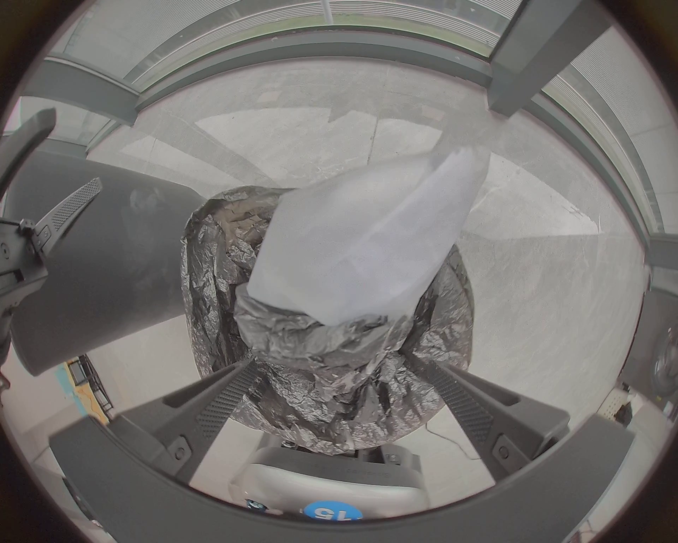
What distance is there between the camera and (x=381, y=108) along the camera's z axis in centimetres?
31.5

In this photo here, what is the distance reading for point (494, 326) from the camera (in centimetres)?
33.5

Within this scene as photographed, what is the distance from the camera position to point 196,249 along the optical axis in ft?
0.390

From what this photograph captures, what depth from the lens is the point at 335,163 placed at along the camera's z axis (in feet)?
1.123

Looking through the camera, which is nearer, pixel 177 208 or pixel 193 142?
pixel 177 208

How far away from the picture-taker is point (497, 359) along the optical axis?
1.091 feet

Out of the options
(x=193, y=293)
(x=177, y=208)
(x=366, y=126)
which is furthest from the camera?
(x=366, y=126)

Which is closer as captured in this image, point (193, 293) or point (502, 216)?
point (193, 293)

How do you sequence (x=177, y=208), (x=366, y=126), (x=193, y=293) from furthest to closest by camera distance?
(x=366, y=126) → (x=177, y=208) → (x=193, y=293)

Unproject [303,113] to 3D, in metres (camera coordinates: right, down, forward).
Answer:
(-0.082, -0.364, 0.334)

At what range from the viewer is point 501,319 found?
0.329 metres

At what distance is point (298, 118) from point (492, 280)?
56.3 centimetres

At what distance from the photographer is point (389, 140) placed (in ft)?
1.061

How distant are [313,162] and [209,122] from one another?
375 mm

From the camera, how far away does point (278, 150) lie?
0.351 m

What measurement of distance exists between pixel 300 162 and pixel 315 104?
0.518ft

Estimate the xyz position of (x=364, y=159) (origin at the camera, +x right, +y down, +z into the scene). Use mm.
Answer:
(53, -229, 336)

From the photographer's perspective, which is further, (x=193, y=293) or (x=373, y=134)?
(x=373, y=134)

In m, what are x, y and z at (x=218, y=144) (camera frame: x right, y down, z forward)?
(-0.315, -0.335, 0.364)

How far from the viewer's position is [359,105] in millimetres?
320

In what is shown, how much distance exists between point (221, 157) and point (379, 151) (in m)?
0.383

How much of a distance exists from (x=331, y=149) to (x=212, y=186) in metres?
0.306

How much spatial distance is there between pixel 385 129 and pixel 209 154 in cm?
44.3
